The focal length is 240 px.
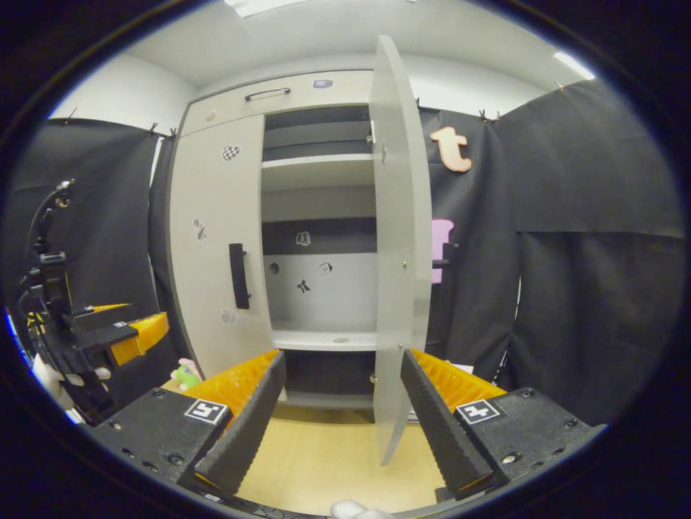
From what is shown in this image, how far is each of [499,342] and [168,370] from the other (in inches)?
74.37

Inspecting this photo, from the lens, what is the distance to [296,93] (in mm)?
404

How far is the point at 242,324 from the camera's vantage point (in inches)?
18.72

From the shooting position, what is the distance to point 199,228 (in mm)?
436

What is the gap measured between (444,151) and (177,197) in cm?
110.0

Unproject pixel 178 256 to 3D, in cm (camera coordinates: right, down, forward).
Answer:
(-39.8, -1.0, 44.5)

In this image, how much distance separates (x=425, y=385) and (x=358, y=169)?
19.74 inches

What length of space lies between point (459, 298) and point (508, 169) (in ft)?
2.673

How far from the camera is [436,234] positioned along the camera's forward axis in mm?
965

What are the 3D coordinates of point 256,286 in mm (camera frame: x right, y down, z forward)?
(-188, 64, 458)

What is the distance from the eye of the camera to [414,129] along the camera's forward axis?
0.505ft

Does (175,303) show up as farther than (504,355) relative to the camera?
No

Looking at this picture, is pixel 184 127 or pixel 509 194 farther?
pixel 509 194

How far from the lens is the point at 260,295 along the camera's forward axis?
0.462 meters

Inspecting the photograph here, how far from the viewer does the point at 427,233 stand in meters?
0.163

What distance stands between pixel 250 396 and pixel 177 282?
52.5cm

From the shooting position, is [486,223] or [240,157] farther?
[486,223]

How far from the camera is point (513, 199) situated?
2.989 feet

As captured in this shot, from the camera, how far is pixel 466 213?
942 millimetres

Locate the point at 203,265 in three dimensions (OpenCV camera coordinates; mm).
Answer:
(-319, 14, 448)

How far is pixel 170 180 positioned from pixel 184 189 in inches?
2.71
